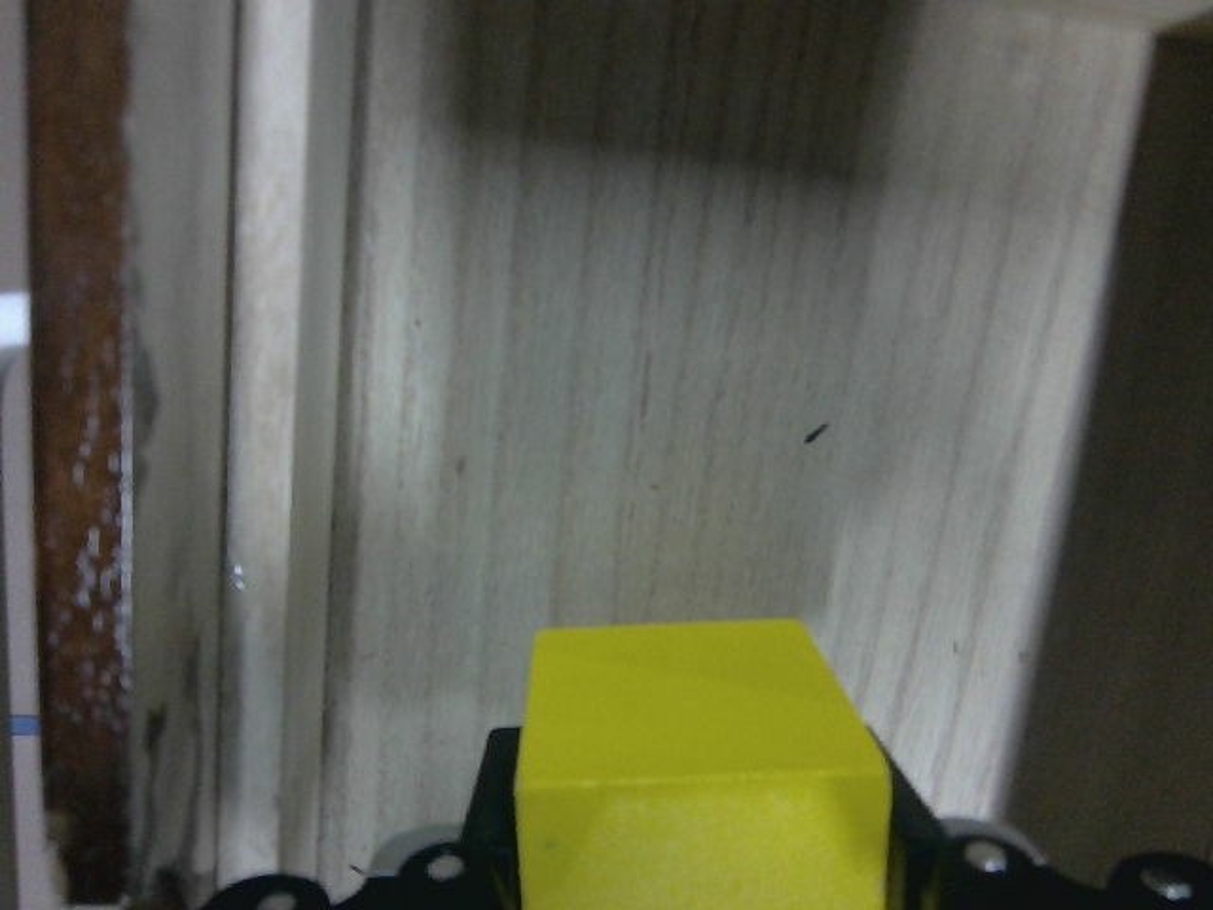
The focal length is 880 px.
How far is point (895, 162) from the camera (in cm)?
16.5
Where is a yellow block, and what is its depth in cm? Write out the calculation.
Pixel: (702, 766)
Edge pixels: (520, 764), (886, 764)
Size in pixels = 886 - 520 = 366 px
True size: about 5.0 cm
Distance from the camera = focal length * true size / size in pixels = 880 * 5.0 / 366 = 12.0 cm
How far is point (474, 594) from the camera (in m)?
0.170
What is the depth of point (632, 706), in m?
0.137
